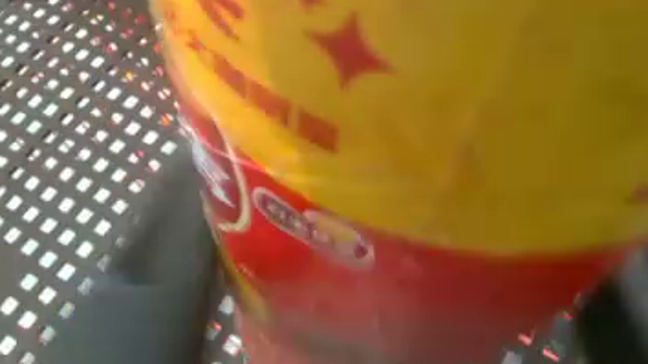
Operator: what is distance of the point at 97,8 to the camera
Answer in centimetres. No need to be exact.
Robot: About 30 centimeters
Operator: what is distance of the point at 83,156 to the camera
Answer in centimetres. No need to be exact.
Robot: About 27 centimeters
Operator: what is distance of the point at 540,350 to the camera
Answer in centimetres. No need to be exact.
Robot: About 21 centimeters
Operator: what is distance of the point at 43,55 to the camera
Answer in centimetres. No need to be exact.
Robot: About 29 centimeters
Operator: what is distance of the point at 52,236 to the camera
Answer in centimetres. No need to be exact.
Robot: About 26 centimeters
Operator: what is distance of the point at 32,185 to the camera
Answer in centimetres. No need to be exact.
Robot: About 27 centimeters
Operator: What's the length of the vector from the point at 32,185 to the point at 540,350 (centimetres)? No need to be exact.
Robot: About 22 centimeters
